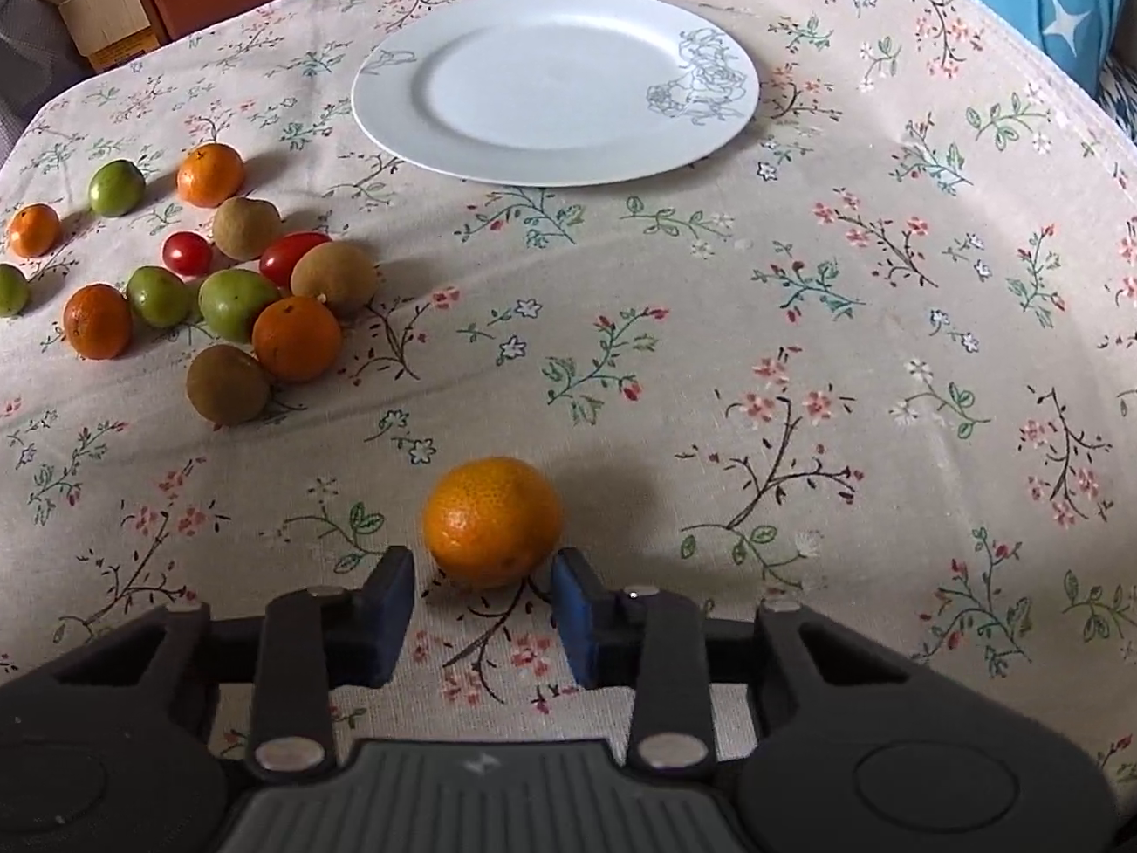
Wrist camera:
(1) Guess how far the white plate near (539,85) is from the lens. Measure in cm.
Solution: Roughly 29.9 cm.
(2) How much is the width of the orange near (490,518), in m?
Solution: Something like 0.034 m.
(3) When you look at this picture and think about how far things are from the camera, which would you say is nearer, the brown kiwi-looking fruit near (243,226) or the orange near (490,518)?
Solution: The orange sits closer.
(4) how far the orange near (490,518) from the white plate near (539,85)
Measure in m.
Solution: Looks like 0.241 m.
